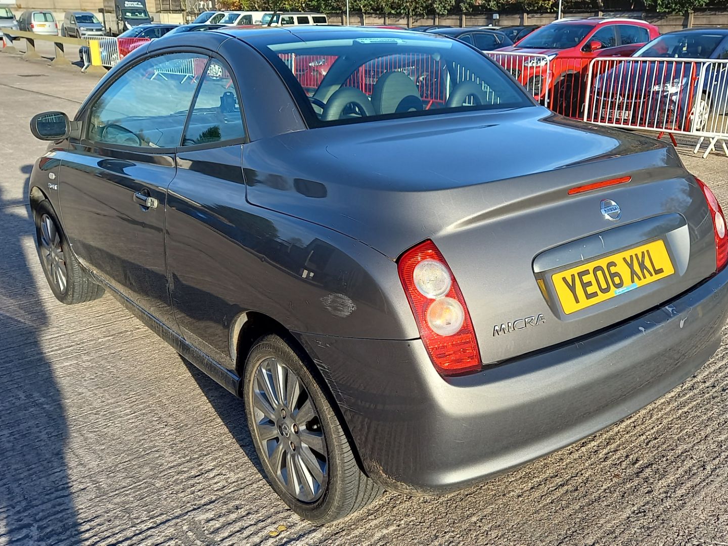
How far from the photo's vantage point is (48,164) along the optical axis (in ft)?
14.5

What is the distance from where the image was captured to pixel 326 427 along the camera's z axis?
2.32 metres

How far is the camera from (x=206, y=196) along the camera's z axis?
109 inches

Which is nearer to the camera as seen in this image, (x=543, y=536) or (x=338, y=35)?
(x=543, y=536)

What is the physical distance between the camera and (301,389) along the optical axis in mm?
2437

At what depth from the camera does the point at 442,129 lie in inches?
112

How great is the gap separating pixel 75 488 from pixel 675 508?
2223 millimetres

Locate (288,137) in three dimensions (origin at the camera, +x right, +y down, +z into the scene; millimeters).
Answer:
(-272, -494, 2671)

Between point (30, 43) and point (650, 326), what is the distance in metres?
30.2

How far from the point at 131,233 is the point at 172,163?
0.48 metres

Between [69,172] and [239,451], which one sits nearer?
[239,451]

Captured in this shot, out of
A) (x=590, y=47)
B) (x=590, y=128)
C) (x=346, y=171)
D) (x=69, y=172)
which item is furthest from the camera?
(x=590, y=47)

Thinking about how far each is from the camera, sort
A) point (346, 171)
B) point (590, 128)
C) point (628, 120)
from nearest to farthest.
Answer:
point (346, 171)
point (590, 128)
point (628, 120)

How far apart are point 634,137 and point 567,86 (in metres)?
8.81

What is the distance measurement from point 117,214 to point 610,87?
8.33m

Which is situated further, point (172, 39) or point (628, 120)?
point (628, 120)

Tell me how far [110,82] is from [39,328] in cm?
151

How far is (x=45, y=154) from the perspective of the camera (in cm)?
463

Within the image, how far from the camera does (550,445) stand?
2210mm

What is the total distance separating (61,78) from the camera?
20.8 m

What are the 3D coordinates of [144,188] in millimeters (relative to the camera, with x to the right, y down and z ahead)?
(-939, -363, 3189)

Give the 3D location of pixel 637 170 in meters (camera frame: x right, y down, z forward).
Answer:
(0.95, -0.36, 2.47)

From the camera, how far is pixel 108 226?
3600 millimetres
